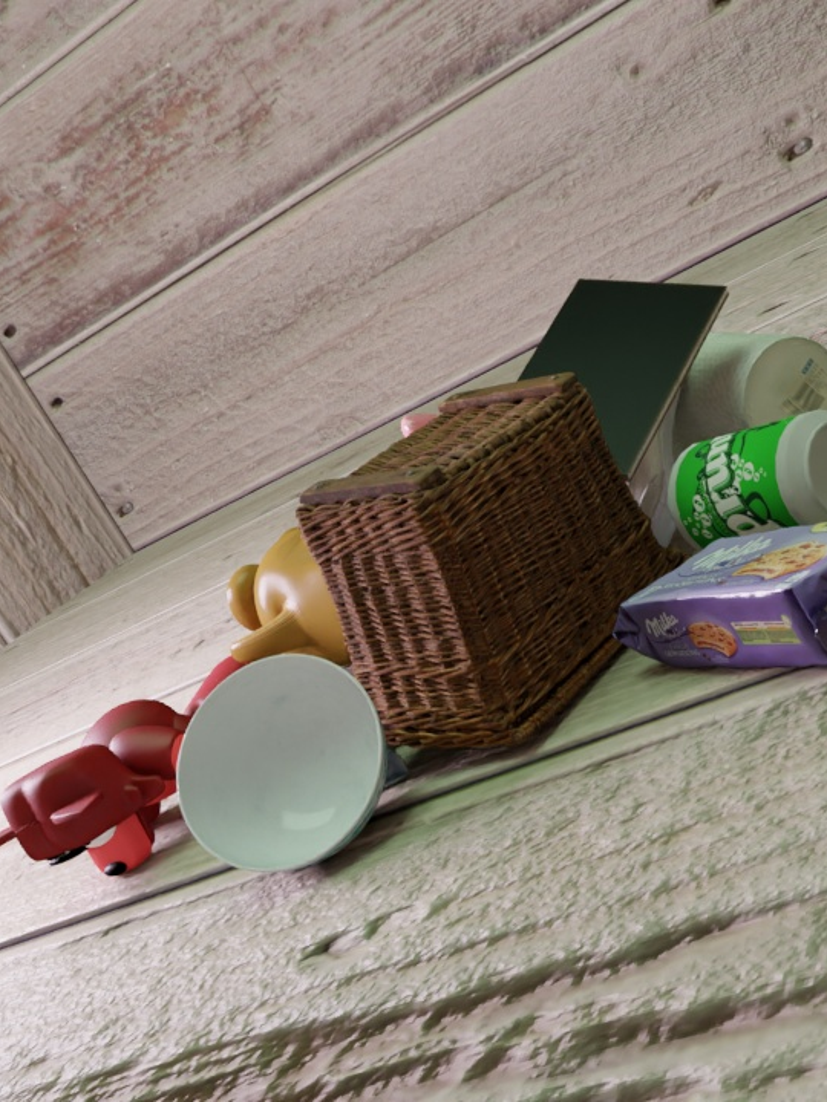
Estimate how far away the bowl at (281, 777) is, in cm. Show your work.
Edges: (281, 654), (281, 872)
Actual size ≈ 14.5 cm
Apparent size = 872 − 654 = 218 px
Focal length ≈ 1410 px
Distance from the camera = focal length × actual size / apparent size = 1410 × 14.5 / 218 = 93.8 cm
